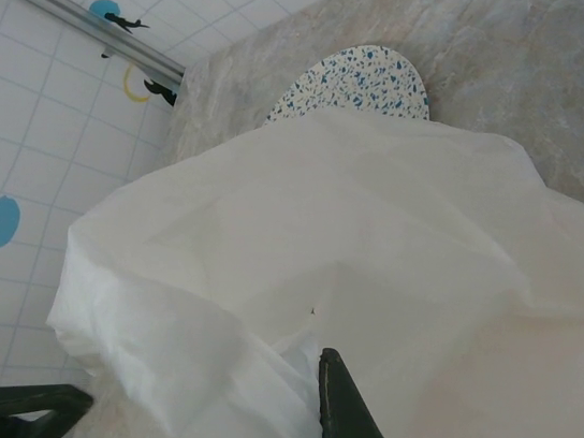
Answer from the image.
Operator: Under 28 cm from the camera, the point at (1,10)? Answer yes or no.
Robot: no
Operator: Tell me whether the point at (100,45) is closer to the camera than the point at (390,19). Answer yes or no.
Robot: no
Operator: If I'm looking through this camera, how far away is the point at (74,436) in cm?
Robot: 70.5
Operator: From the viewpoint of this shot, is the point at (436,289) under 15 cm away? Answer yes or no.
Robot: no
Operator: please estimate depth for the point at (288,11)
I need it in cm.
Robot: 61.4
